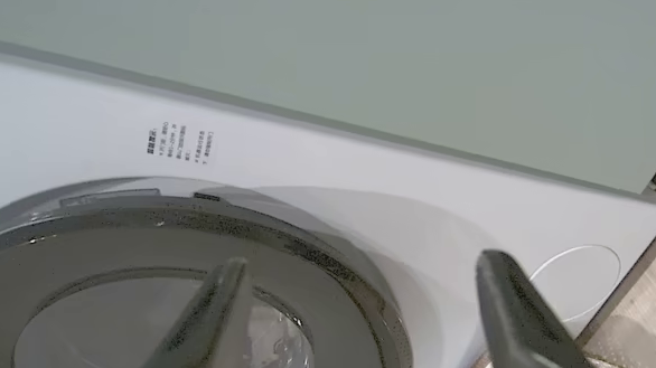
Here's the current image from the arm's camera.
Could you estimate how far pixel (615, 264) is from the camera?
Maybe 55.2 centimetres.
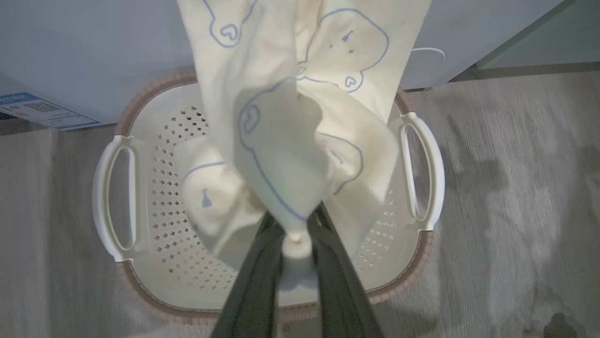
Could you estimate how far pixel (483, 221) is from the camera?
Maybe 36.3 centimetres.
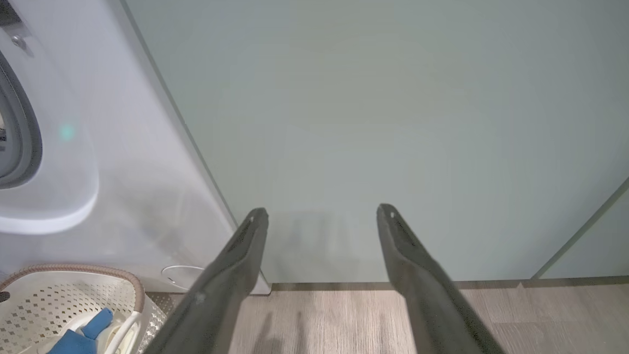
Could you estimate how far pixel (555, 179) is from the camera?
Maybe 24.4 centimetres.
